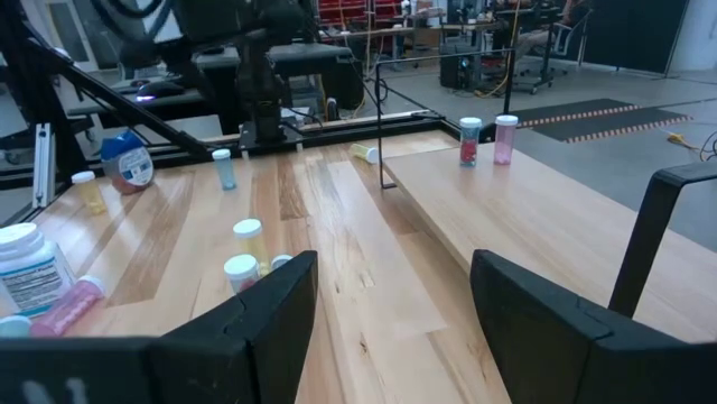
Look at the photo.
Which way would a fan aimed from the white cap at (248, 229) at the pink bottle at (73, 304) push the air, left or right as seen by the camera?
Left.
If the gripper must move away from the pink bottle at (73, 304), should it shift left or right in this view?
Right.
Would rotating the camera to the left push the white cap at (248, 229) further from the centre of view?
No.
